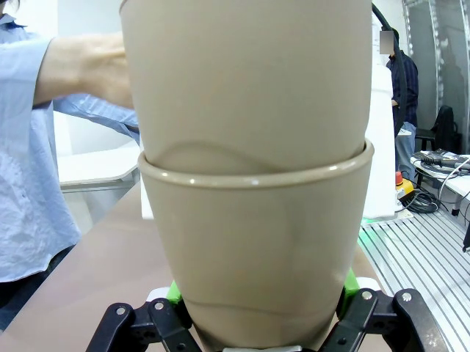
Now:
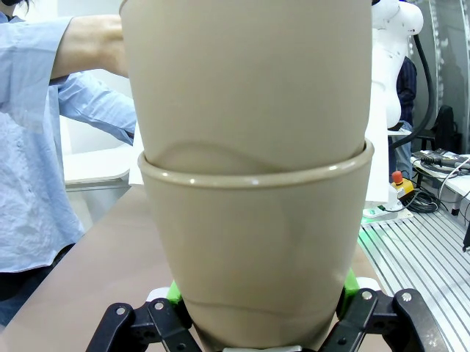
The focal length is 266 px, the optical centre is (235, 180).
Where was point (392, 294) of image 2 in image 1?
[392, 294]
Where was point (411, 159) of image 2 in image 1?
[411, 159]
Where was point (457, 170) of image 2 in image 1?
[457, 170]
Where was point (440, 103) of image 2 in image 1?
[441, 104]
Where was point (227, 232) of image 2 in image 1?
[226, 233]
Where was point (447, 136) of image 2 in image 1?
[447, 136]
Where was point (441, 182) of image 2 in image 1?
[441, 183]
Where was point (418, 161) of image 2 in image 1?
[419, 162]
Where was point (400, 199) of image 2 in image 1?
[400, 199]
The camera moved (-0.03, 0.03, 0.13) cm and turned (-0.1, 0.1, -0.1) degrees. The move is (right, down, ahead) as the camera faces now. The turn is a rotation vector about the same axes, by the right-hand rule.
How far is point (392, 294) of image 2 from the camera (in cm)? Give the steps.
Same point in image 1: (392, 294)
Lens distortion: too large to triangulate
Depth ≈ 47.1 cm
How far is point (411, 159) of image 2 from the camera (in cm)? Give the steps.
Same point in image 1: (411, 159)
Lens distortion: too large to triangulate
Depth ≈ 100.4 cm
